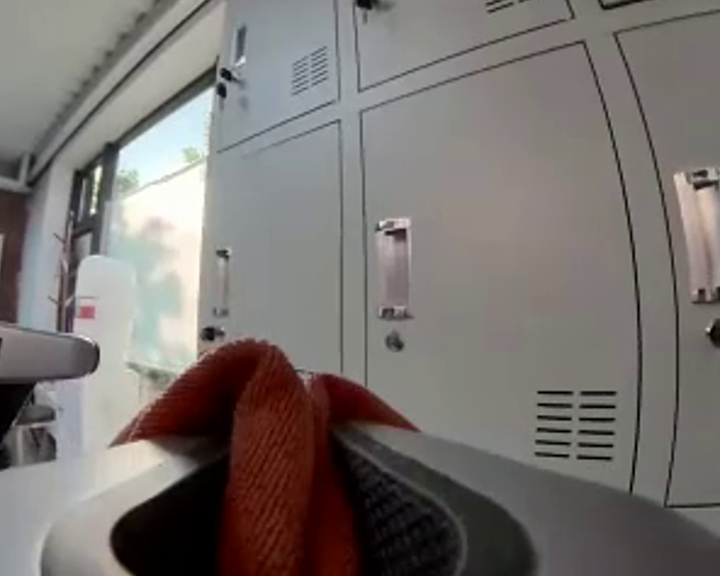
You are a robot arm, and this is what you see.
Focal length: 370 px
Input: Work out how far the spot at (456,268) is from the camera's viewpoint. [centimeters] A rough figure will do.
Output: Approximately 37 cm.
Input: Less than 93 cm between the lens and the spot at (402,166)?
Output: Yes
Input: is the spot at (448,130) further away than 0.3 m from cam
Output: Yes
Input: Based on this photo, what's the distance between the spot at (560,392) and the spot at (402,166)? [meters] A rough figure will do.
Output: About 0.27 m apart.
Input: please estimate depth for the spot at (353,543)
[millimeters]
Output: The spot at (353,543) sits about 90 mm away.
